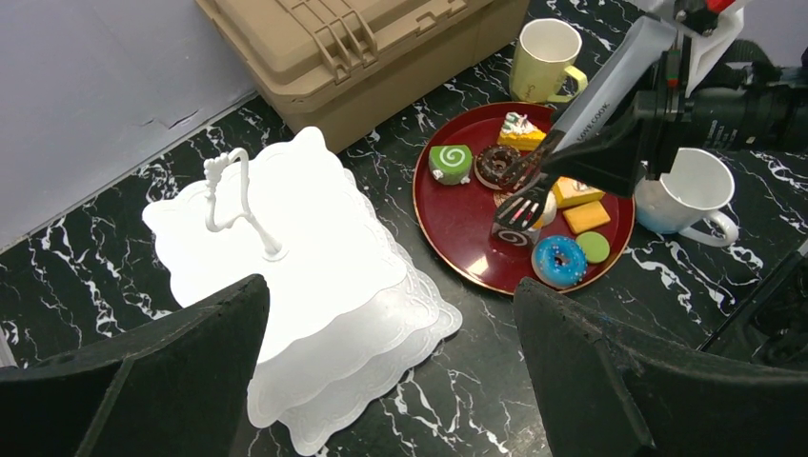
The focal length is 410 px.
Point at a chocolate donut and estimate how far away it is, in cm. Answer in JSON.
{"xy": [497, 156], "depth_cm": 58.4}
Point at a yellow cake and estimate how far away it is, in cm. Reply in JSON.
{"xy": [520, 133], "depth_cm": 58.8}
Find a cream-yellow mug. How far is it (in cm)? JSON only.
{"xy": [548, 47], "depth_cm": 58.2}
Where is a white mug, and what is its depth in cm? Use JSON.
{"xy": [682, 199], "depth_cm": 53.7}
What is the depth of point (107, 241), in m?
0.587
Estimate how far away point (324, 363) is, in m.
0.378
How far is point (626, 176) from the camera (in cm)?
32.8
